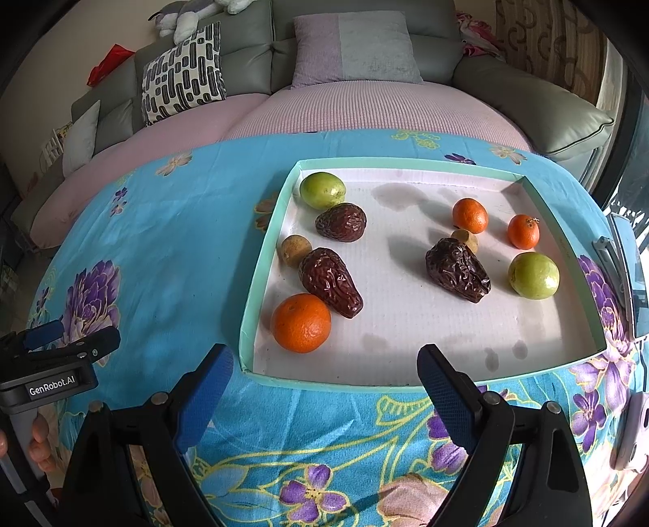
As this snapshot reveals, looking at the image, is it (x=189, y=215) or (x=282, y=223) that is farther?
(x=189, y=215)

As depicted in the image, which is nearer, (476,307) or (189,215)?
(476,307)

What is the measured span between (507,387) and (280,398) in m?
0.16

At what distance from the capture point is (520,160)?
0.29 metres

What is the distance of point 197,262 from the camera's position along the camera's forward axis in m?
0.23

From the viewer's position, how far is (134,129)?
836 millimetres

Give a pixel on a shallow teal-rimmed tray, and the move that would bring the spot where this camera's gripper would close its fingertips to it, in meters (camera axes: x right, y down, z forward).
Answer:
(264, 260), offset (-0.046, -0.051, 0.058)

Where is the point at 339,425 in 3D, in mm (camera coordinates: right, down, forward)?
(10, 92, 137)

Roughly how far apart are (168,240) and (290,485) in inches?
11.06

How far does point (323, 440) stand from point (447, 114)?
0.57 m

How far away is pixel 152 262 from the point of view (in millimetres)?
238

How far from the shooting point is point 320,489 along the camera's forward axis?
4.39 inches

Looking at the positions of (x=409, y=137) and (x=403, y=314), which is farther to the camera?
(x=409, y=137)

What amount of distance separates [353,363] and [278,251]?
0.11m

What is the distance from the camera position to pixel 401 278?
190mm

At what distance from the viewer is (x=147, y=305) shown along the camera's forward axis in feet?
0.67

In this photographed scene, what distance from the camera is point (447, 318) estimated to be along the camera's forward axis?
166 millimetres

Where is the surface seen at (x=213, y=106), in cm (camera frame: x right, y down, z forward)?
(-37.1, -58.0, 62.8)
